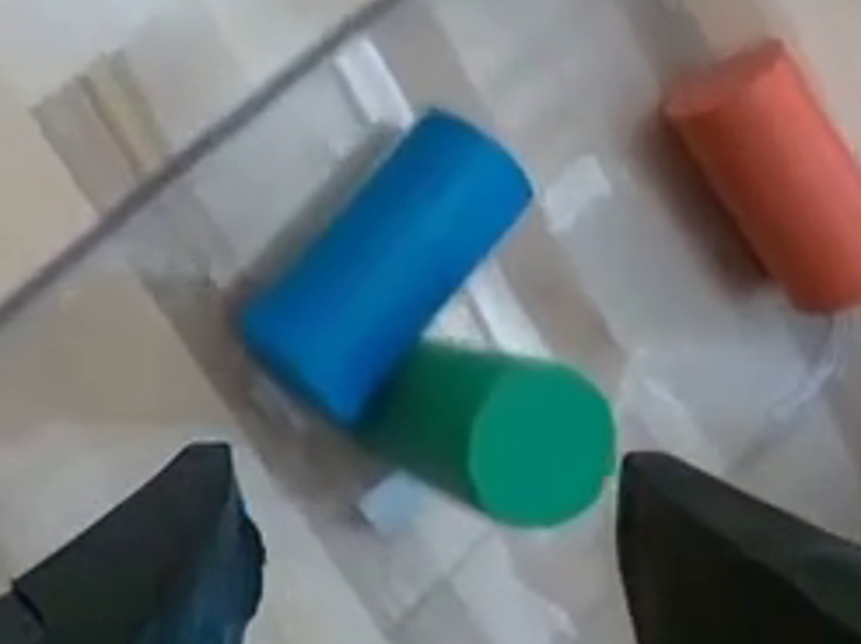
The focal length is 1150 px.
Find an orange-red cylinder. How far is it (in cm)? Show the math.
Position in the image: (782, 180)
Endpoints: (712, 63), (860, 305)
Span in the image = sqrt((860 - 712)**2 + (305 - 63)**2) = 284 px
Real span ~ 6.6 cm
Depth = focal length * real span / span in the image = 1150 * 6.6 / 284 = 26.7 cm
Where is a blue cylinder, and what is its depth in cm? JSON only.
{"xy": [379, 264], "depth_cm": 22.5}
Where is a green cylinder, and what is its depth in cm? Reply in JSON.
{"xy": [495, 435], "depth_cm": 19.6}
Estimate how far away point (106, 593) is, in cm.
7.4
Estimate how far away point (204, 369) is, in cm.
24.6
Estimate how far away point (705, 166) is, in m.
0.268
